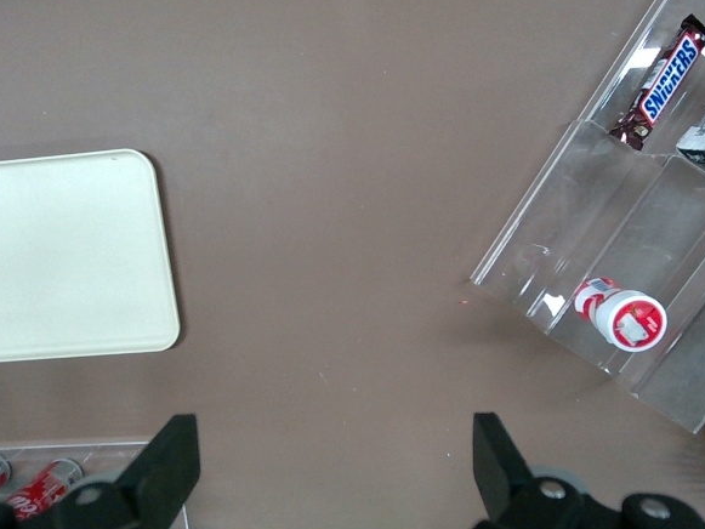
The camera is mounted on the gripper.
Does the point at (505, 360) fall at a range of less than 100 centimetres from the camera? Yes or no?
Yes.
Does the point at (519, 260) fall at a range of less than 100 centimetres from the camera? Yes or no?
Yes.
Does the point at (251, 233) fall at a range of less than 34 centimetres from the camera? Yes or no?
No.
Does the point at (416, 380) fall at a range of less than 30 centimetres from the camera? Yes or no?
No.
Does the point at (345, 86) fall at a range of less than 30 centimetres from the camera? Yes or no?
No.
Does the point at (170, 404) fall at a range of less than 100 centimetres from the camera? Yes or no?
Yes.
